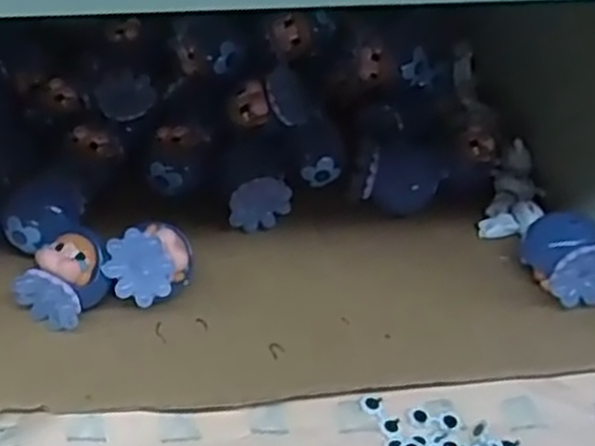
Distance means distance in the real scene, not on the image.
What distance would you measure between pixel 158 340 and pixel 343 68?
22.8cm

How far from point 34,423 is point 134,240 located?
102 mm

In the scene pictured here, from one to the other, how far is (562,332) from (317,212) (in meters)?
0.147

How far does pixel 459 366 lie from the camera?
426mm

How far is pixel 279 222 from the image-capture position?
0.477m

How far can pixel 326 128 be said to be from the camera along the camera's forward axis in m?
0.501

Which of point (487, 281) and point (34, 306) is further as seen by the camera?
point (487, 281)

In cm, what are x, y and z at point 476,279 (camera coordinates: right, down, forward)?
(9.8, 3.3, 47.6)

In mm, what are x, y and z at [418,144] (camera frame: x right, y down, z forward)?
(70, -46, 502)

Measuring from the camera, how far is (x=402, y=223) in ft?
1.620

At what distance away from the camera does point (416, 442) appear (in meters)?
0.401

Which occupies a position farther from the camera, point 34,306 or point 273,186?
point 273,186

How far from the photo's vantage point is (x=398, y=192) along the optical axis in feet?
1.614

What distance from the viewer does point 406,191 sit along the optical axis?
49.1 cm

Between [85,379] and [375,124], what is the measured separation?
0.241 meters

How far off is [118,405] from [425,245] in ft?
0.676

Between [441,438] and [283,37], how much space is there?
10.51 inches

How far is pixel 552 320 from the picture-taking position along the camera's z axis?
46.3cm

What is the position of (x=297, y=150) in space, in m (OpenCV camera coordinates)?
(-0.001, -0.043, 0.487)

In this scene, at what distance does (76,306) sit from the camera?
38.5cm

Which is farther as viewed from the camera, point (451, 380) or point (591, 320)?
point (591, 320)
